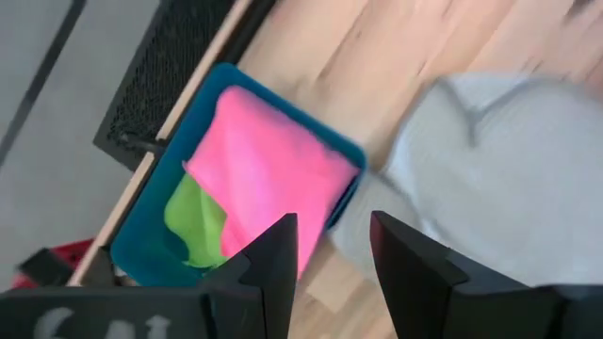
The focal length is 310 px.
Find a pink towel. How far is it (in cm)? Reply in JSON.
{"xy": [259, 169], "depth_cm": 31.4}
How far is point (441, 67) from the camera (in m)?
0.32
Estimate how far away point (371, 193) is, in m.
0.34
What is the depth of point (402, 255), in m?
0.08
